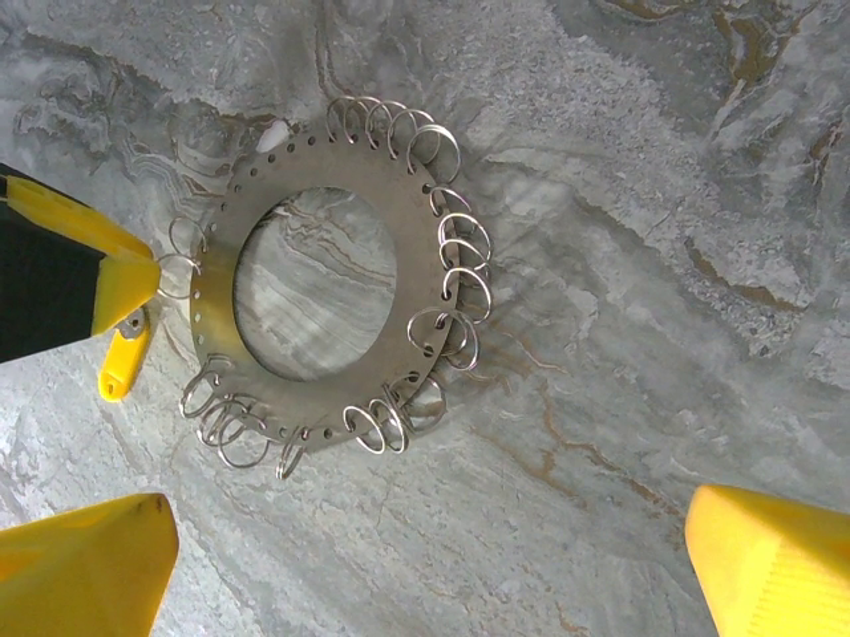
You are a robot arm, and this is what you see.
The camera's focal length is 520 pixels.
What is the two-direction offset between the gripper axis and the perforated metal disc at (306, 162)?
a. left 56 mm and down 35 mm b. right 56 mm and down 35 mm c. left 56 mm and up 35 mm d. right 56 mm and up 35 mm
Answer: c. left 56 mm and up 35 mm
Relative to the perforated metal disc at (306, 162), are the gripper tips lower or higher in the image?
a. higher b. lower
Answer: b. lower
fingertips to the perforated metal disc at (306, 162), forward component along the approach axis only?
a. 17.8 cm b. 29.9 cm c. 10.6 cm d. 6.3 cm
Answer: a. 17.8 cm
